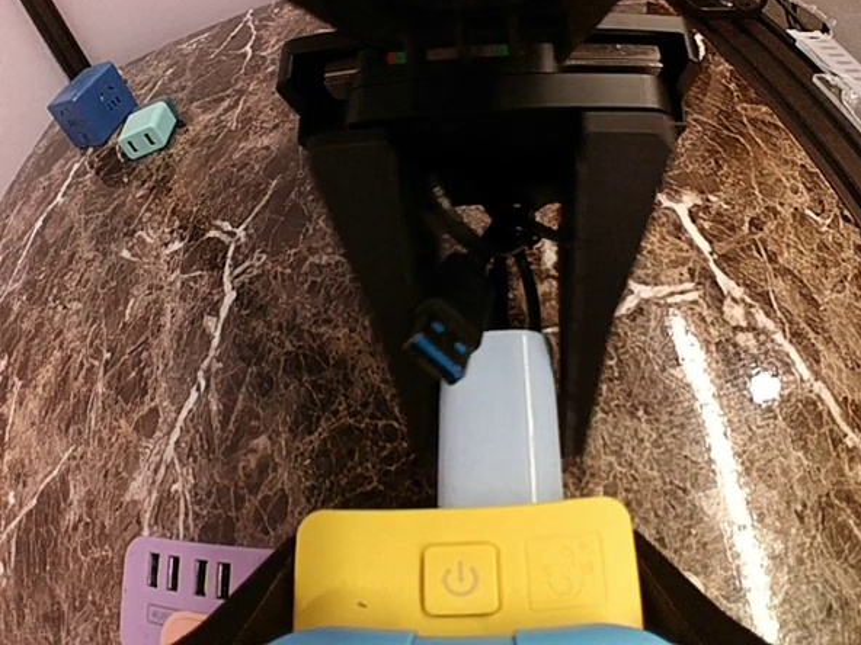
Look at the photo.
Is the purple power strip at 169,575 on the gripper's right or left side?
Going by the photo, left.
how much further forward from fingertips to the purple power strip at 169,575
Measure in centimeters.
That'd be 2 cm.
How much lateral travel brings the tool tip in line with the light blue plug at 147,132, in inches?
10 in left, more or less.
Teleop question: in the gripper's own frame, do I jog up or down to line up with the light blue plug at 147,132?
The gripper should go up.
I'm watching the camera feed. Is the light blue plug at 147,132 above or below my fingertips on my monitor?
The light blue plug at 147,132 appears above the fingertips in the image.
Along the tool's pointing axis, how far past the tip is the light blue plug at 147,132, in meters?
Looks like 0.29 m.
